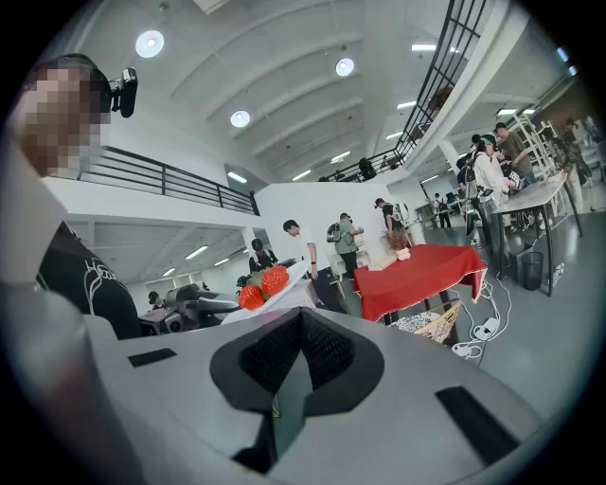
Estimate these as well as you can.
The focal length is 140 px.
Prompt: Figure out whether point (316, 155) or point (253, 129) is nearer the camera.
Response: point (253, 129)

Prompt: I need the actual distance from point (391, 320) to point (390, 261), not the on-screen one.
Response: ~1.4 feet

Prompt: Check whether the distance from the camera to point (336, 257) is below 21 feet.
Response: yes

Prompt: Depth check: is point (391, 320) in front of point (370, 215) from the camera's point of view?
Response: yes

